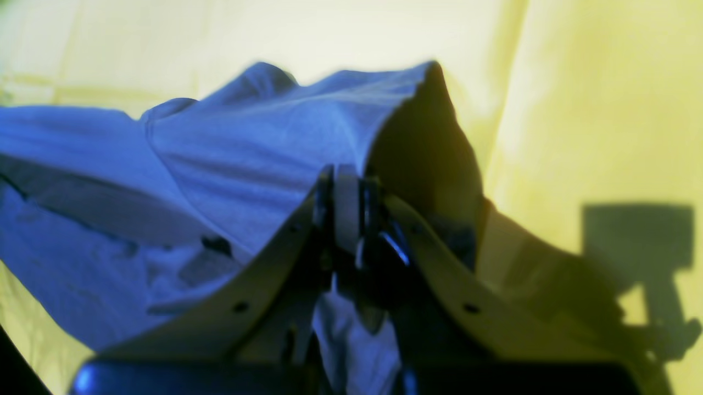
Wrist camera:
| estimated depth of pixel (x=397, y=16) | 202 mm |
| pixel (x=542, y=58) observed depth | 170 mm |
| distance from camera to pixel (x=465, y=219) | 171 mm |
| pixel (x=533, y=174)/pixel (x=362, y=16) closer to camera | Pixel (x=533, y=174) |
